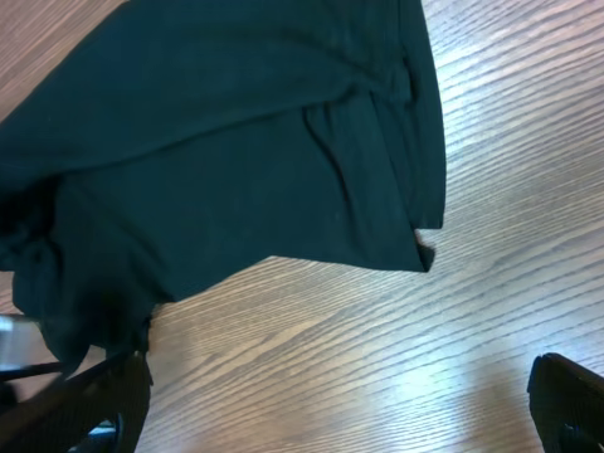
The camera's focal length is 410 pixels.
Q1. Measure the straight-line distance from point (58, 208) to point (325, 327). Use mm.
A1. 330 mm

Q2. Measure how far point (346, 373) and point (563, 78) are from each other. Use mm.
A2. 314 mm

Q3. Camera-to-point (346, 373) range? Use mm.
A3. 396 mm

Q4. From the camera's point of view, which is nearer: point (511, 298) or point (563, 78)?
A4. point (563, 78)

